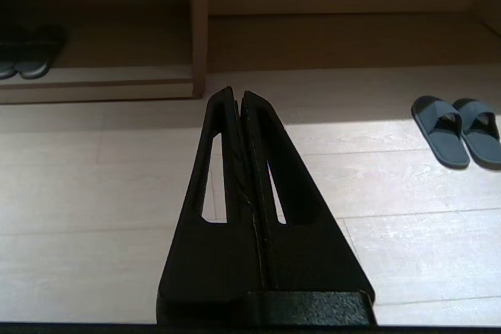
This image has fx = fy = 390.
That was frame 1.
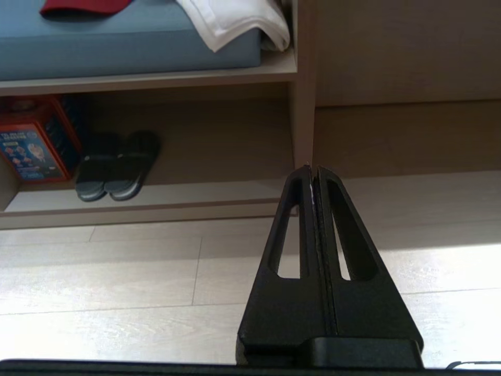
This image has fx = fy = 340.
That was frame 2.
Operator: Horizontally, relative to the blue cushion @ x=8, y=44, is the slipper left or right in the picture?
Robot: right
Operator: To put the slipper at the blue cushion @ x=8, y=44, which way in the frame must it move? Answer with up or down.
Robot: up
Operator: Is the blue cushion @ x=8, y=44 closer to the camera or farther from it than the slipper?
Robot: closer
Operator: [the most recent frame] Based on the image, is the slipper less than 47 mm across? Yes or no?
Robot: No
